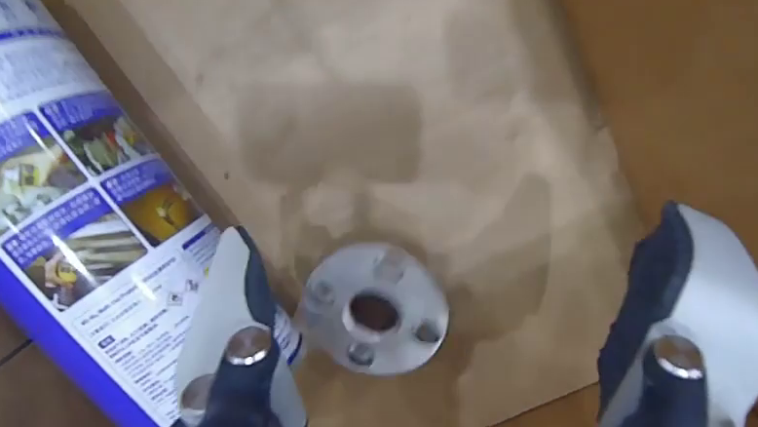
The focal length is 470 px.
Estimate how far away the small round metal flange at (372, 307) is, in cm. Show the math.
Actual size: about 5.6 cm
Edges: (316, 268), (435, 351)
Size in pixels = sqrt((435 - 316)^2 + (351 - 268)^2) = 145 px
Depth = focal length * actual size / size in pixels = 470 * 5.6 / 145 = 18.2 cm
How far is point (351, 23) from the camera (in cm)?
16.8
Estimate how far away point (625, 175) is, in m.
0.189
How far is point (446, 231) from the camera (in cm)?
19.3
